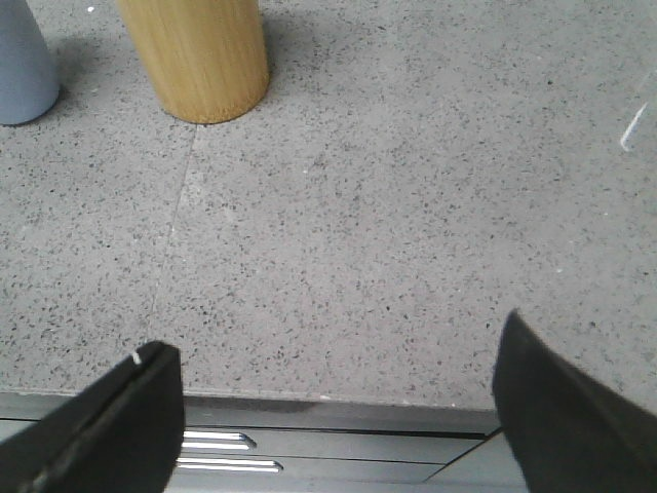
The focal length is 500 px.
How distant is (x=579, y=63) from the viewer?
0.353 m

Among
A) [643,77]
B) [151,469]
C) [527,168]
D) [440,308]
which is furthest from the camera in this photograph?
[643,77]

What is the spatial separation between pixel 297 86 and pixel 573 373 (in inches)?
11.78

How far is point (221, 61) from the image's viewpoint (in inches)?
11.77

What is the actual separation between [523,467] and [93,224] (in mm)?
275

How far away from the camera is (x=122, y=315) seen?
274mm

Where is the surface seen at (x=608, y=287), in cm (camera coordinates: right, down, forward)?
(14.9, 2.8, 26.9)

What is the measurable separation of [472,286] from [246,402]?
0.133 metres

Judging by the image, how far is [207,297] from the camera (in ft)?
0.908

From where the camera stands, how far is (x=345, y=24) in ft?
1.266

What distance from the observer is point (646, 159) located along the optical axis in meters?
0.310

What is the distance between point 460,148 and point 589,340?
0.441ft

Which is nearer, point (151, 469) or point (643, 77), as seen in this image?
point (151, 469)

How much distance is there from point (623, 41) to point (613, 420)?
37.1 centimetres

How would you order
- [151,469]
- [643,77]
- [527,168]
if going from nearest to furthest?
[151,469], [527,168], [643,77]

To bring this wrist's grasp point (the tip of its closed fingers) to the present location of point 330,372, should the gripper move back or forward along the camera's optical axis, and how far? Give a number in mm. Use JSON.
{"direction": "forward", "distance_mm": 137}

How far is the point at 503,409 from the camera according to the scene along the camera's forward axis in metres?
0.110

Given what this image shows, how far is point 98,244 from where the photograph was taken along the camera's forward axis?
0.974 feet

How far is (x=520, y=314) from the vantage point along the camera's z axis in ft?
0.865

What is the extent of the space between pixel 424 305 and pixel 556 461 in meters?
0.181

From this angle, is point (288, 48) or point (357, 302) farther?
point (288, 48)

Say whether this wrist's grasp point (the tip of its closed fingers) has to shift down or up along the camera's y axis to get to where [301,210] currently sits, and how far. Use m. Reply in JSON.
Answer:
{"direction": "up", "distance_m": 0.047}

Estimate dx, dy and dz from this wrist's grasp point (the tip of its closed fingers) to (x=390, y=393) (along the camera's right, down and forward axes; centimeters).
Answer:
(2.9, 4.5, 13.0)

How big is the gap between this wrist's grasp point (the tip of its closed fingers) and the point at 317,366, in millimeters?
143

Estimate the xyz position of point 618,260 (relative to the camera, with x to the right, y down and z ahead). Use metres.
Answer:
(0.159, 0.014, 0.277)

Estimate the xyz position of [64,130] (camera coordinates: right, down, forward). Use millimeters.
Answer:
(-175, -70, 343)

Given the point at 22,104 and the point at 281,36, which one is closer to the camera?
the point at 22,104
